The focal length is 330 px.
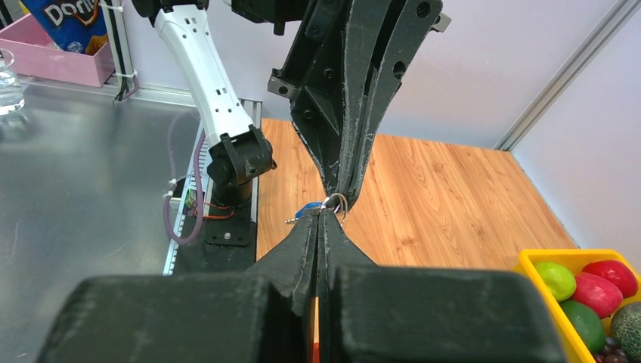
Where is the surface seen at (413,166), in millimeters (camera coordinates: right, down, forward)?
(229, -31, 775)

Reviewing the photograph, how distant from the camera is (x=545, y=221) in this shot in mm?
756

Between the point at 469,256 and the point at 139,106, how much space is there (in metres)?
0.743

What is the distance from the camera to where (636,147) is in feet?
2.141

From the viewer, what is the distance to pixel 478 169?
0.835 metres

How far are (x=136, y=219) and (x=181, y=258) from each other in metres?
0.103

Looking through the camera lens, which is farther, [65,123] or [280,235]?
[65,123]

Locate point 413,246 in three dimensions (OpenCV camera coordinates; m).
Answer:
(0.180, 0.126, 0.608)

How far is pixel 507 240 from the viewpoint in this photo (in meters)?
0.679

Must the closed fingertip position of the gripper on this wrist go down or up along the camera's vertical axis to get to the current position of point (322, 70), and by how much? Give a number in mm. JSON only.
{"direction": "up", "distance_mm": 84}

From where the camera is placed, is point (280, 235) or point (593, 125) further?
point (593, 125)

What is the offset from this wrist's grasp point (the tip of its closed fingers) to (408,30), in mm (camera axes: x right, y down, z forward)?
(55, -97, 22)

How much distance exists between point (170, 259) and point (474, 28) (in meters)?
0.755

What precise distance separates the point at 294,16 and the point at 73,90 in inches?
24.82

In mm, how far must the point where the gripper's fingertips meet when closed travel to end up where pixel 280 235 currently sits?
417

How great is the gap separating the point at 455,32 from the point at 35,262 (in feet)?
2.807

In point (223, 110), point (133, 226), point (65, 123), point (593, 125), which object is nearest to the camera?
point (223, 110)

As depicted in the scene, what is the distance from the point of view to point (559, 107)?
2.675ft

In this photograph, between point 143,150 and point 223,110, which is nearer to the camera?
point 223,110

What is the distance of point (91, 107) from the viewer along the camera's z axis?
65.2cm

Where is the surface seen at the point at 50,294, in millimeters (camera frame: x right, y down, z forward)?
(-341, 147, 410)

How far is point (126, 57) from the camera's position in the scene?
2.189 ft

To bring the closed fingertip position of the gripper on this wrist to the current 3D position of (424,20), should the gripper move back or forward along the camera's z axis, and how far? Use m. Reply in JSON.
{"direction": "forward", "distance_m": 0.022}

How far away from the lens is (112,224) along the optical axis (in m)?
0.493

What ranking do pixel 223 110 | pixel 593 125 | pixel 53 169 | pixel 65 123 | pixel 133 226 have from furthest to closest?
pixel 593 125 → pixel 65 123 → pixel 53 169 → pixel 133 226 → pixel 223 110

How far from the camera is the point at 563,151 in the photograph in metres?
0.795

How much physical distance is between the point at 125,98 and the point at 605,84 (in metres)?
1.057
